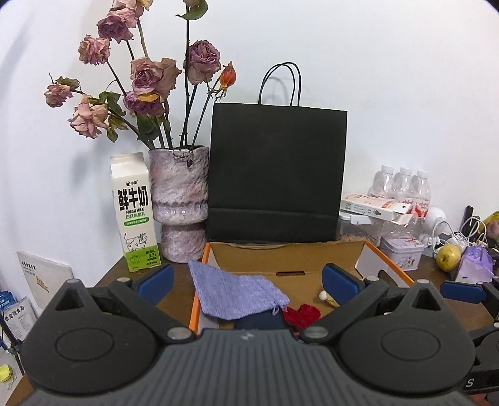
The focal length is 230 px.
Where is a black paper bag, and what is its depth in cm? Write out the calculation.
Position in the image: (278, 160)
Edges: (210, 149), (344, 158)
Span in pixels = √((344 − 210)² + (158 − 149)²) = 134 px
Real span ≈ 24.6 cm
Distance from the camera = focal length × real span / span in pixels = 230 × 24.6 / 134 = 42.2 cm
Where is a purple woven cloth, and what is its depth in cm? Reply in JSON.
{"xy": [227, 296], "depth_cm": 30.6}
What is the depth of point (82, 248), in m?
0.61
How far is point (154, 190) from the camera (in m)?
0.43
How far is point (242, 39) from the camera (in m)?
0.44
